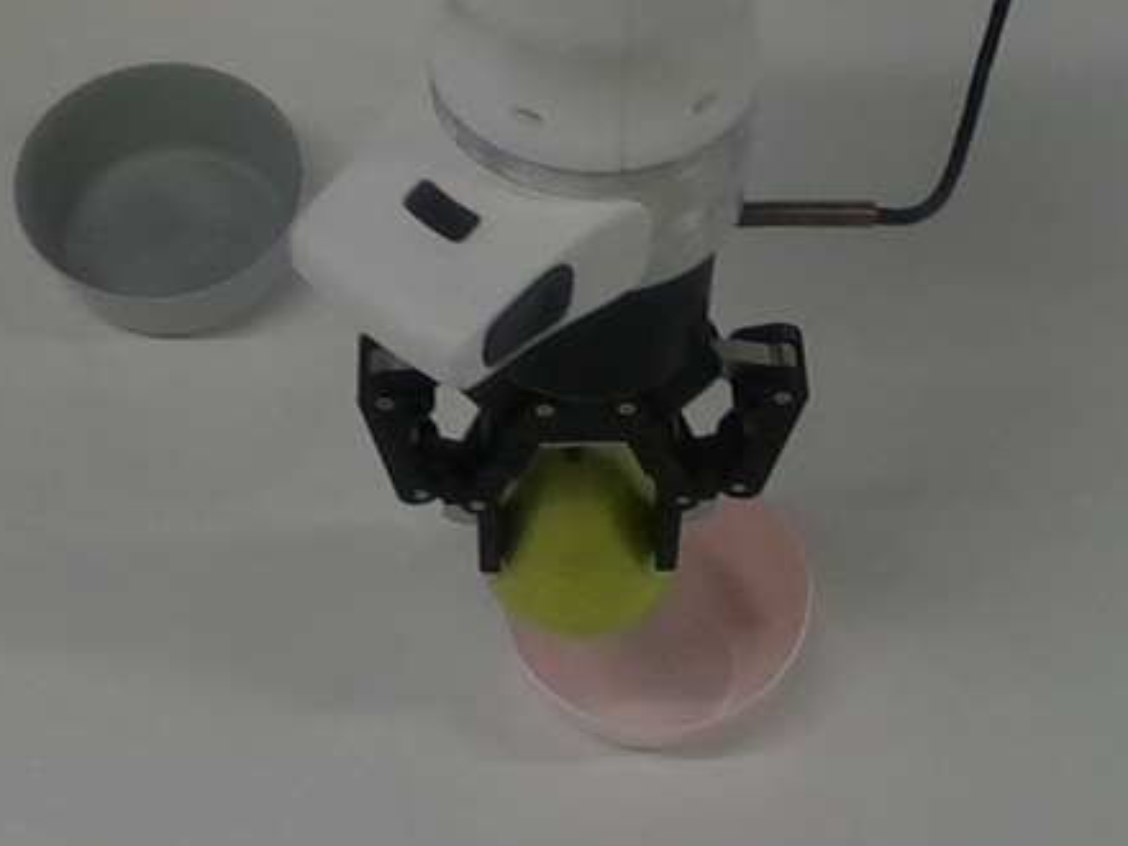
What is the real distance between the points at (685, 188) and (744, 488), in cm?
17.2
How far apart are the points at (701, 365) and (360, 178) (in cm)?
14.0
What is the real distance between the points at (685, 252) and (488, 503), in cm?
15.8
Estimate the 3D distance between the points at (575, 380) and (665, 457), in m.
0.07
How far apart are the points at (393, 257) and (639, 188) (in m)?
0.07
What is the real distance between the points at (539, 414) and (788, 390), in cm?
7.7
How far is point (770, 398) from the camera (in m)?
0.71
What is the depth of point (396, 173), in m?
0.59
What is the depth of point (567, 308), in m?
0.60
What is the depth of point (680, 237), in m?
0.60
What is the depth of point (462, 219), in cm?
58.4
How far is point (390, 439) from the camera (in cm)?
71.4
